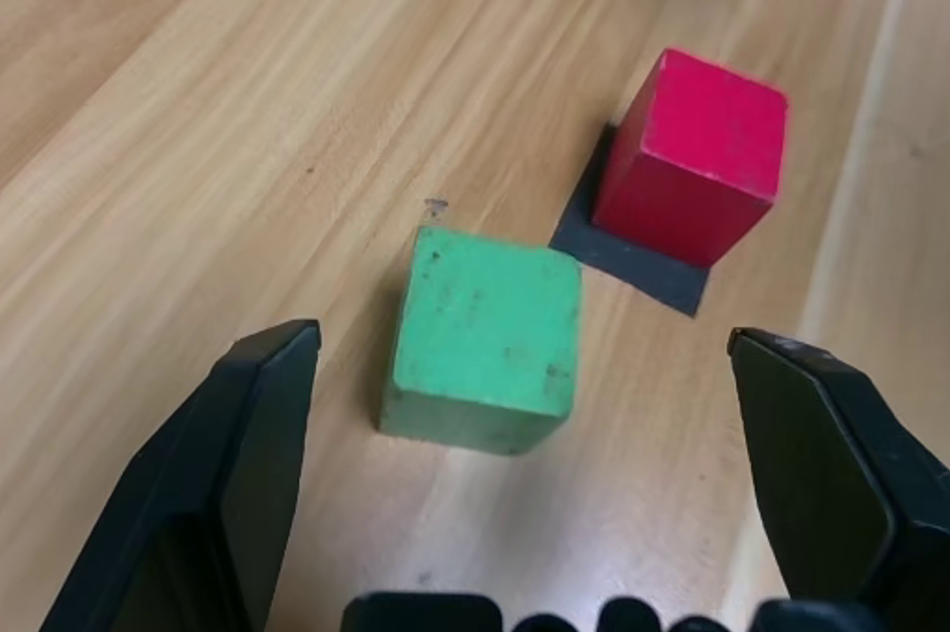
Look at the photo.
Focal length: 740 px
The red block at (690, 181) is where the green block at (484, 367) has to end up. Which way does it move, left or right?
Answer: right
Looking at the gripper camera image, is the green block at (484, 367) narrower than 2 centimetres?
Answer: No
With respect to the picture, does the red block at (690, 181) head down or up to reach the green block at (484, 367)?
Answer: down
